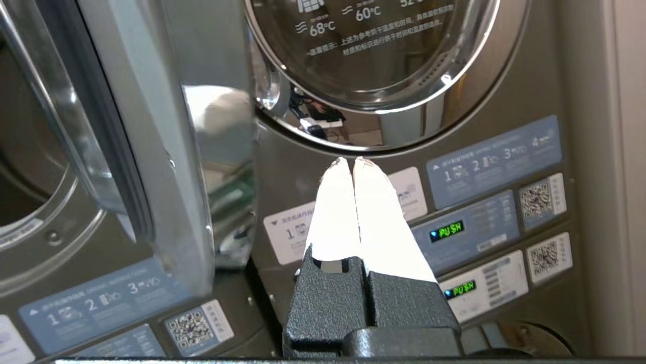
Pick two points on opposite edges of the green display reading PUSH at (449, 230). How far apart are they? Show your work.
Actual span ≈ 7.3 cm
Opposite edges: (430, 237), (463, 225)
Apparent span = sqrt((463 - 430)^2 + (237 - 225)^2) = 35 px
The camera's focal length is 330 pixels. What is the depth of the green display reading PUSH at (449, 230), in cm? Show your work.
Distance = focal length * actual span / apparent span = 330 * 7.3 / 35 = 68.8 cm
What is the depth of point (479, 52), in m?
0.585
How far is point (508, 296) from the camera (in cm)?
72.1
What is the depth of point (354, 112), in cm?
55.6
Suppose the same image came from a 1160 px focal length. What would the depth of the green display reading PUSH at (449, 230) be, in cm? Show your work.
Distance = focal length * actual span / apparent span = 1160 * 7.3 / 35 = 241.9 cm
